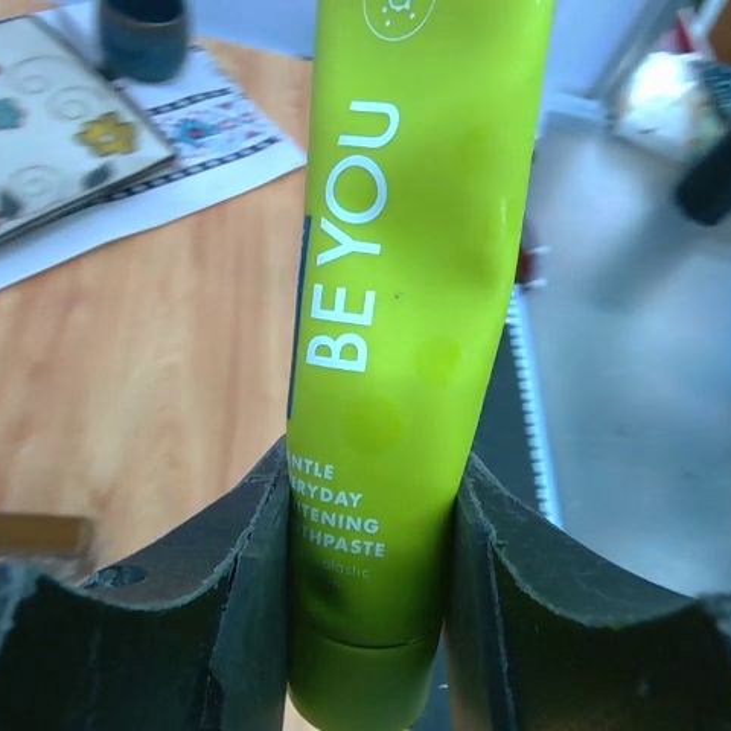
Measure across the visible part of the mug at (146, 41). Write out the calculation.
Actual size: about 7.7 cm
Opposite edges: (101, 41), (188, 41)
Apparent size = 188 - 101 = 87 px
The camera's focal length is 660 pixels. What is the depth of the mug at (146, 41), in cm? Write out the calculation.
Distance from the camera = focal length * actual size / apparent size = 660 * 7.7 / 87 = 58.4 cm
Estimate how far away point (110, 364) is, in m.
0.477
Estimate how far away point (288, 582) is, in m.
0.114
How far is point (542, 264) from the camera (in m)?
0.654
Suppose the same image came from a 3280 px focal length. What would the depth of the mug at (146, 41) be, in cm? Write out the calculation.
Distance from the camera = focal length * actual size / apparent size = 3280 * 7.7 / 87 = 290.3 cm
